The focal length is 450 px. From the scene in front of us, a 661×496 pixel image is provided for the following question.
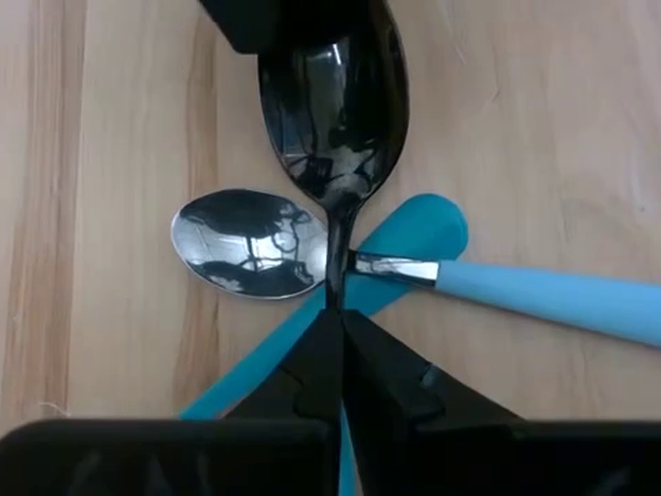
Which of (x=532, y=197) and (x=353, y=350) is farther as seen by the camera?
(x=532, y=197)

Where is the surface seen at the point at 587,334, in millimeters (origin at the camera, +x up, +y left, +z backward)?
(-21, -62, -113)

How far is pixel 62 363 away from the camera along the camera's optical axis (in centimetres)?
12.7

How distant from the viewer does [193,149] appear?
5.27 inches

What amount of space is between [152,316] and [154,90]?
7.2 centimetres

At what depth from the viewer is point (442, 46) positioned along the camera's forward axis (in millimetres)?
130

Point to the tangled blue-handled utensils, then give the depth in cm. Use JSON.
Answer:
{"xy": [568, 292], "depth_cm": 11.1}

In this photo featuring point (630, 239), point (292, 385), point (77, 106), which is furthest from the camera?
point (77, 106)

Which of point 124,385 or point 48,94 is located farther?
point 48,94

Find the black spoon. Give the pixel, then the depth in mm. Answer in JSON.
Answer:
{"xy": [333, 97], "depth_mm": 114}

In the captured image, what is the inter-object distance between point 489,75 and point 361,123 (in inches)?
1.63

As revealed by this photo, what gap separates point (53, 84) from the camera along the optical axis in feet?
0.474

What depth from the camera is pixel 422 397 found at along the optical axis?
0.214ft

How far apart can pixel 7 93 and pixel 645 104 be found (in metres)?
0.196

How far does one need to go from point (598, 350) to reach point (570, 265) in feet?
0.070

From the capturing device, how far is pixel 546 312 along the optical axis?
4.40 inches

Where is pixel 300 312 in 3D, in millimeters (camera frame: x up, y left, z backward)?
(-17, 8, -121)

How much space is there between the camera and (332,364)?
0.076 m

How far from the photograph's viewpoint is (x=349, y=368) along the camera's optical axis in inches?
3.48
